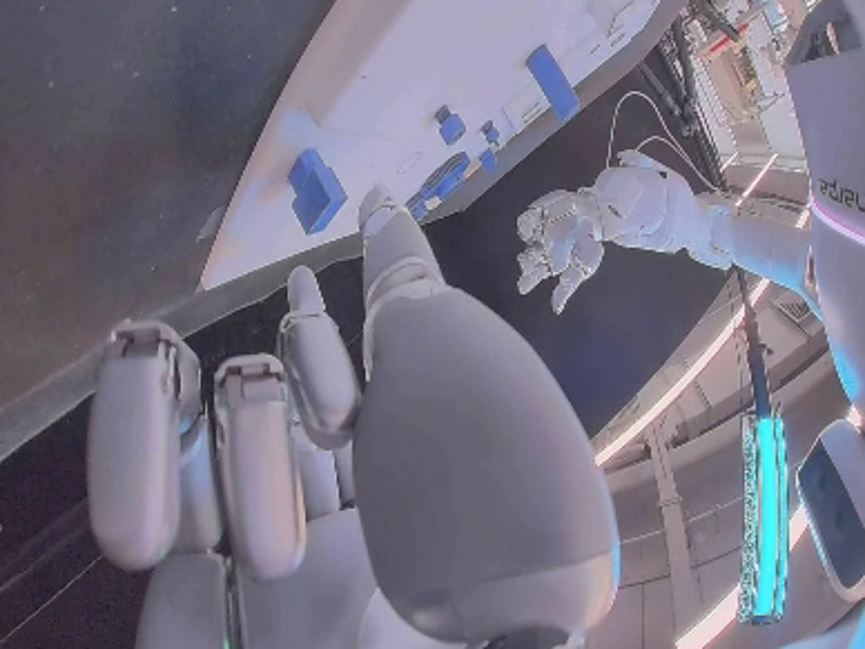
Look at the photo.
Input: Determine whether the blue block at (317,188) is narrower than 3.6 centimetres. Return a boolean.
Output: true
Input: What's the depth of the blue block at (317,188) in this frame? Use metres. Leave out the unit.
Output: 0.122
